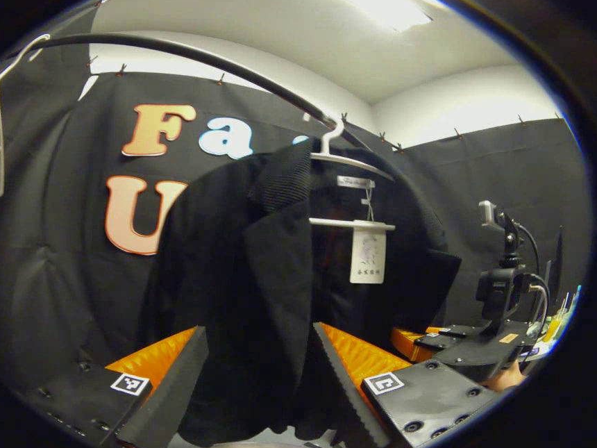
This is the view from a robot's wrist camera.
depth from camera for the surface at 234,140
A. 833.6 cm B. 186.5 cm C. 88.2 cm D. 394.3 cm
C.
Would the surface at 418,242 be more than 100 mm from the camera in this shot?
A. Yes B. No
A.
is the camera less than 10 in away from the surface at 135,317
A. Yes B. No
B.
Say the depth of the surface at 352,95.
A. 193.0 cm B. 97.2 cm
A.
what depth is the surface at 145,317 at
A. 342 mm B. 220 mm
B.
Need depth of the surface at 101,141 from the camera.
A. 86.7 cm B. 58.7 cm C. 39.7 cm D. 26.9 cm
B.
